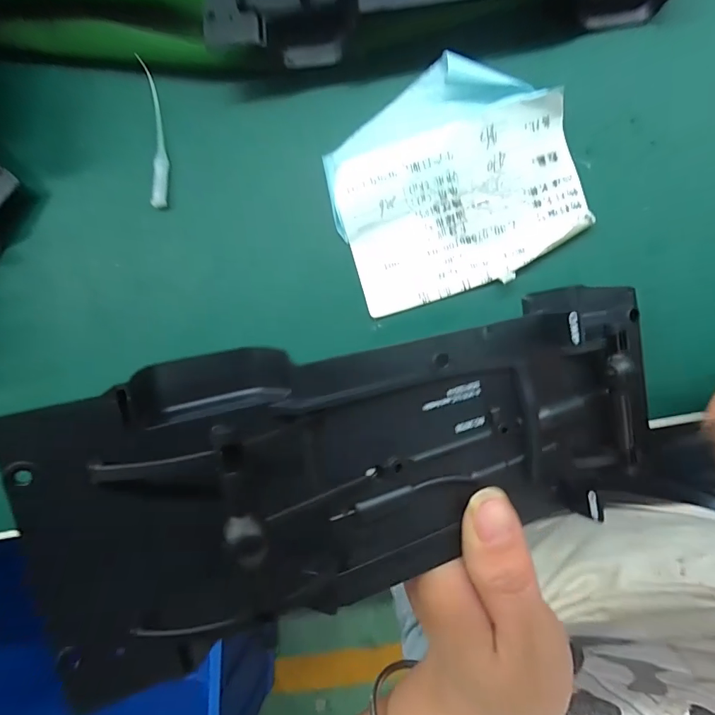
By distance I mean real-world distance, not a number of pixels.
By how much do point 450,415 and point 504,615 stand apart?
0.059 metres

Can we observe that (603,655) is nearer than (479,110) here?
No

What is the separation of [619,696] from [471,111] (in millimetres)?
247

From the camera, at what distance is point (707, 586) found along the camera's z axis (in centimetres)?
24.1

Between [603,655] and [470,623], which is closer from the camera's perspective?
[470,623]

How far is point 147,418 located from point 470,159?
160mm

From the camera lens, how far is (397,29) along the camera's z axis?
0.175m

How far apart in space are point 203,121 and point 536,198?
0.514 ft

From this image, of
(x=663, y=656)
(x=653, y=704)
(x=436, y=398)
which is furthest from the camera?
(x=663, y=656)

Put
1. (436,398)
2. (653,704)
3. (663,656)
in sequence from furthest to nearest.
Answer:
(663,656)
(653,704)
(436,398)

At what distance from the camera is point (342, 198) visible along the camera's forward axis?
0.186 m

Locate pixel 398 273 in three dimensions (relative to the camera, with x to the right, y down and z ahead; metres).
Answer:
(0.018, -0.037, 0.190)

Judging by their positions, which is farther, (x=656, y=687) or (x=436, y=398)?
(x=656, y=687)

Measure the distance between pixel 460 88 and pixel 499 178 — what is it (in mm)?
41

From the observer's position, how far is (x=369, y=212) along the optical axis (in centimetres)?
18.8

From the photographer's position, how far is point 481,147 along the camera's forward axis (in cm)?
18.2

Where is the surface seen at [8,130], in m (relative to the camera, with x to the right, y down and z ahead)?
(-0.171, -0.111, 0.212)

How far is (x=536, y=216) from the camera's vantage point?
0.599ft

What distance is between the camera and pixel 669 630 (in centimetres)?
21.8

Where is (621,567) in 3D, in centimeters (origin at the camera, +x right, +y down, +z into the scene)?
(15.5, 12.4, 25.5)

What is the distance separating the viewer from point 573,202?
0.180 meters

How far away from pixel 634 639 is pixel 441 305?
190 mm

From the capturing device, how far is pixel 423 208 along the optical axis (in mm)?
189
